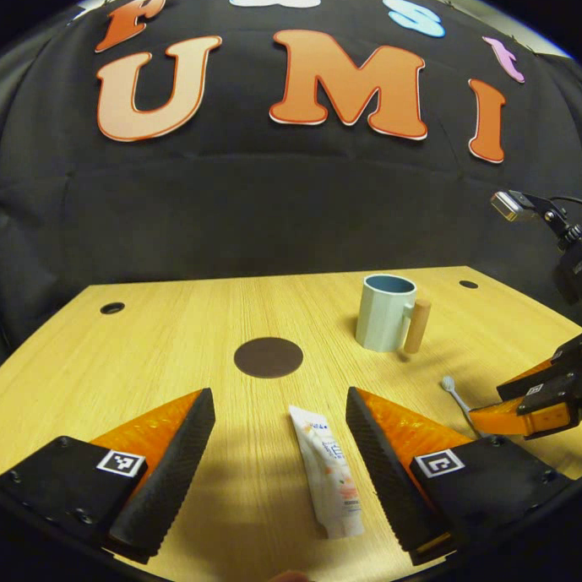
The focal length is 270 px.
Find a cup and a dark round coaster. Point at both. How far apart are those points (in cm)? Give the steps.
Cup: pixel (392, 321), depth ~ 32.5 cm
Dark round coaster: pixel (268, 359), depth ~ 34.9 cm
Difference in the image plane ~ 17.1 cm
Depth difference = 34.9 - 32.5 = 2.4 cm
Total distance = sqrt(difference in the image plane**2 + depth difference**2) = sqrt(17.1**2 + 2.4**2) = 17.3 cm
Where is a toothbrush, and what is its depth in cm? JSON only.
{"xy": [448, 380], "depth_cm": 27.6}
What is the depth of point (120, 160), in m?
0.48
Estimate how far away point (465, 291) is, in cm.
54.0
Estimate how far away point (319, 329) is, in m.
0.42
